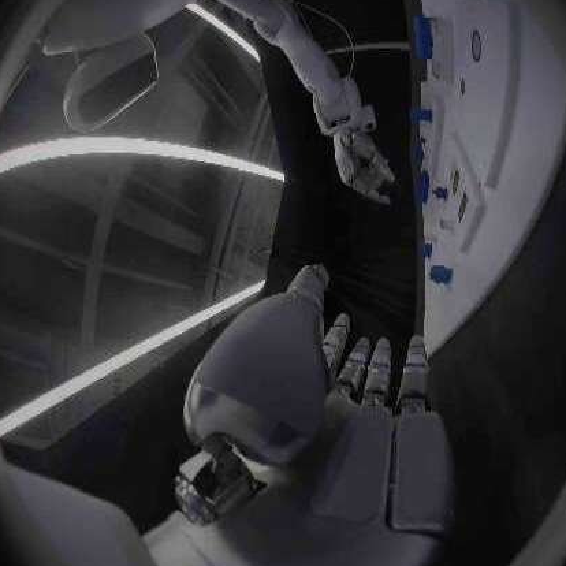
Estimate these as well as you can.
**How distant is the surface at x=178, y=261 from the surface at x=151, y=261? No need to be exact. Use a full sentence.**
The Euclidean distance from the surface at x=151, y=261 to the surface at x=178, y=261 measures 0.3 meters.

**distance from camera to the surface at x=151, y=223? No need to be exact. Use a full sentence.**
The surface at x=151, y=223 sits 1.8 meters from the camera.

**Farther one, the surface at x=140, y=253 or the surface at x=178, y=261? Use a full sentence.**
Comparing how far the surface at x=140, y=253 and the surface at x=178, y=261 are from the camera, the farther is the surface at x=178, y=261.

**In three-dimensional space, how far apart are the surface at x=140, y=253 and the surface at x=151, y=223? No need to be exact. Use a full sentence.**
The surface at x=140, y=253 and the surface at x=151, y=223 are 0.3 meters apart.

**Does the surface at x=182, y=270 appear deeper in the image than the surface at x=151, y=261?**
yes

